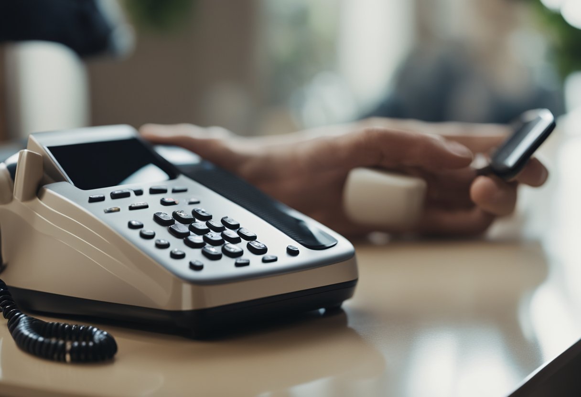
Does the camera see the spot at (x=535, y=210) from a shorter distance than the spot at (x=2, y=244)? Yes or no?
No.

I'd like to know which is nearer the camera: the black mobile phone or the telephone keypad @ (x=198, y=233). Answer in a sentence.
Of the black mobile phone and the telephone keypad @ (x=198, y=233), the camera is closer to the telephone keypad.

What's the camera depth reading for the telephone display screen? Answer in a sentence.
The telephone display screen sits 67.6 centimeters from the camera.

